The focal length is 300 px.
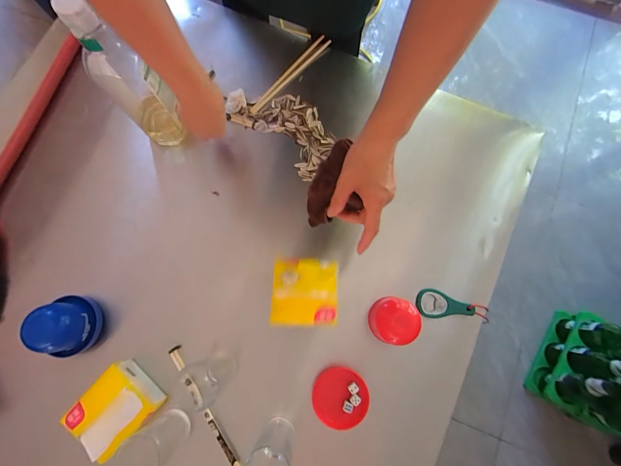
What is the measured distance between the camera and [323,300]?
0.411m

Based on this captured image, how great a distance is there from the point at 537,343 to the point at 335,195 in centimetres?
90.1

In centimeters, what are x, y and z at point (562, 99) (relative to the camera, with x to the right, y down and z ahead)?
(84.7, -44.9, 101.4)

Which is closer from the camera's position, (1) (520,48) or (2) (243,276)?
(2) (243,276)

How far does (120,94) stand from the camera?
1.636 ft

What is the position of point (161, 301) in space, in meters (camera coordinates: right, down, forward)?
(-0.376, 0.173, 0.765)

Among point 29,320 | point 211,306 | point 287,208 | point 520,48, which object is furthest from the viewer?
point 520,48

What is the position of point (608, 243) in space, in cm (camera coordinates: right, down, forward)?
(88.2, 3.2, 89.4)

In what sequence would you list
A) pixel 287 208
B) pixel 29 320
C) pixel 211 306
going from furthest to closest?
pixel 287 208
pixel 211 306
pixel 29 320

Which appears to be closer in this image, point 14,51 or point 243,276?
point 243,276

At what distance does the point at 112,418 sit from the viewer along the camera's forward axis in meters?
0.410

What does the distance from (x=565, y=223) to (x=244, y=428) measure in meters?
1.077

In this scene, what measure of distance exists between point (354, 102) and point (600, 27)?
1.146 meters

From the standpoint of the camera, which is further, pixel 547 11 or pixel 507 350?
pixel 547 11

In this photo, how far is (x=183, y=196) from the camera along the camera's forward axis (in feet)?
2.858

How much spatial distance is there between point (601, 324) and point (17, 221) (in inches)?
51.37

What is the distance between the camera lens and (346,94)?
0.566 meters

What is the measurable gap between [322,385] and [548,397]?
711 mm

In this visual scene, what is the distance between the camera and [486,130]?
87.7cm

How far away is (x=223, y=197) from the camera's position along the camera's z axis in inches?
36.88

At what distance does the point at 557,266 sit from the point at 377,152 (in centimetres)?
92.4

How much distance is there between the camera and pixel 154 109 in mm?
529

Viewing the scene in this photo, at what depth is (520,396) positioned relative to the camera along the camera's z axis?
861 millimetres
